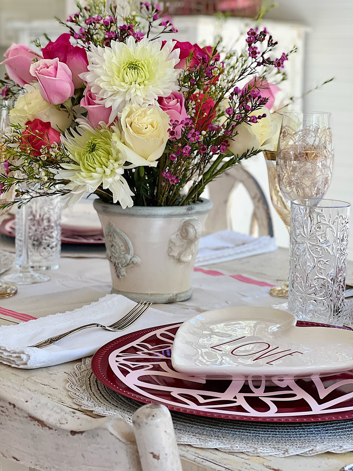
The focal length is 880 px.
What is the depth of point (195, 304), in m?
1.25
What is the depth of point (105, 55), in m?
1.09
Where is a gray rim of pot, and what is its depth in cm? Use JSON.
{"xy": [154, 210], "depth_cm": 119.1}
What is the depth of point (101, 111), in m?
1.11
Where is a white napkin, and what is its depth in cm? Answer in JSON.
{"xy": [231, 247], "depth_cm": 159.8}
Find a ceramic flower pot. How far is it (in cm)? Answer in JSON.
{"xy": [152, 249], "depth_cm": 121.0}
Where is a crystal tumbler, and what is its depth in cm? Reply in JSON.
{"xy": [318, 260], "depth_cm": 109.6}
